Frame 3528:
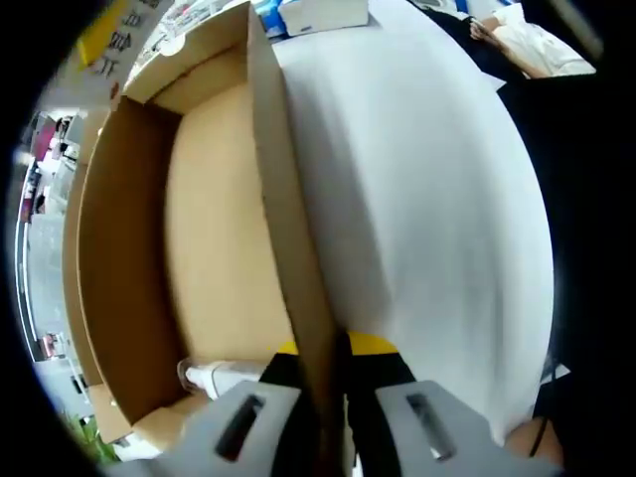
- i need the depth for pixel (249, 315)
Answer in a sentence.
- I'd say 128 mm.
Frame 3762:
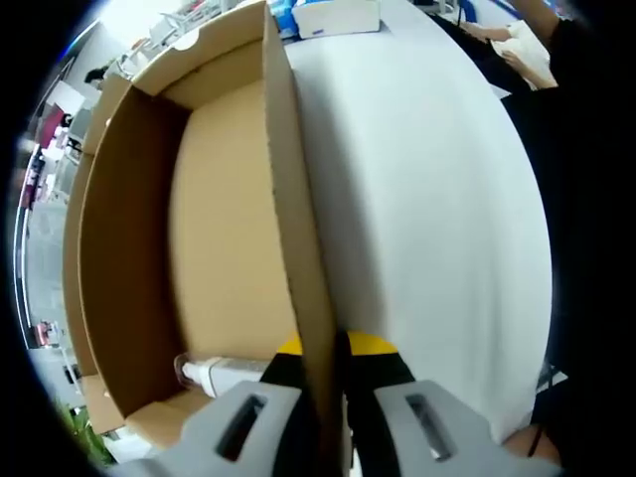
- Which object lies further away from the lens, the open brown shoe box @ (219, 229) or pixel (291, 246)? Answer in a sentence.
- The open brown shoe box @ (219, 229) is the farther one.
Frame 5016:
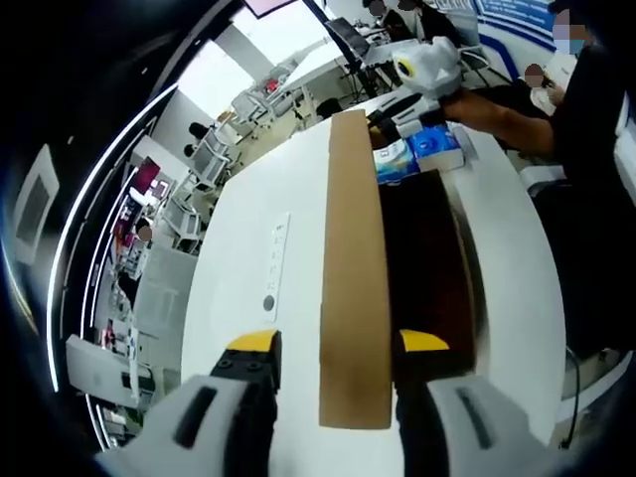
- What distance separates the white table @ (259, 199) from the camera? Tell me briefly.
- Roughly 742 mm from the viewpoint.
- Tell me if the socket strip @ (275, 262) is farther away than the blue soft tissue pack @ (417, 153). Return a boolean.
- True
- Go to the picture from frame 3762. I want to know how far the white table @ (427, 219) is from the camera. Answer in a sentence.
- I'd estimate 128 mm.
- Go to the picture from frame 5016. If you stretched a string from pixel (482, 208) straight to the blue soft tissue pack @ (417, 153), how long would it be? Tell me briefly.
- Somewhere around 165 mm.
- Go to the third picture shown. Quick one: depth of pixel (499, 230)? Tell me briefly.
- 275 mm or so.
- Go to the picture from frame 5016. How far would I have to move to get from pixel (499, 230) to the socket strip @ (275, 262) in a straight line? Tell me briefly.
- Just about 513 mm.
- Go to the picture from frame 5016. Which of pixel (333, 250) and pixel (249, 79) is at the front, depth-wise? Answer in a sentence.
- Pixel (333, 250) is in front.
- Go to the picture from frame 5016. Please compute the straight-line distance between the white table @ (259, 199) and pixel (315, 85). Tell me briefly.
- 2328 mm
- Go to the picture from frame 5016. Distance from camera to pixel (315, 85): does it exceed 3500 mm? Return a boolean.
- False
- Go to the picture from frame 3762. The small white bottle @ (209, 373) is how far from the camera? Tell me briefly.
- 101 mm from the camera.
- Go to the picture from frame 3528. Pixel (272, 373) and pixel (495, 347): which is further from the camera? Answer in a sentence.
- Pixel (495, 347) is further.
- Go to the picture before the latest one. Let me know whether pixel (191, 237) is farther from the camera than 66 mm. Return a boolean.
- True
